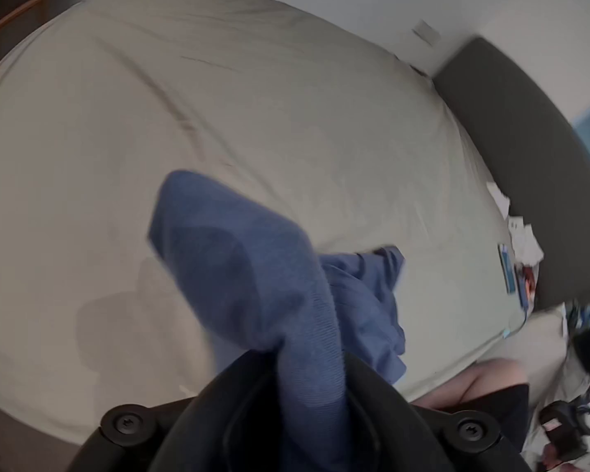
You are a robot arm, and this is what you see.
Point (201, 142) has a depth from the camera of 30.0 cm.
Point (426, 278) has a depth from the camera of 37.4 cm.
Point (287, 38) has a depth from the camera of 57.1 cm.
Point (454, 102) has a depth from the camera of 98.2 cm.
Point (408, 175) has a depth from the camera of 47.7 cm.
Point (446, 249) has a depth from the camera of 43.5 cm.
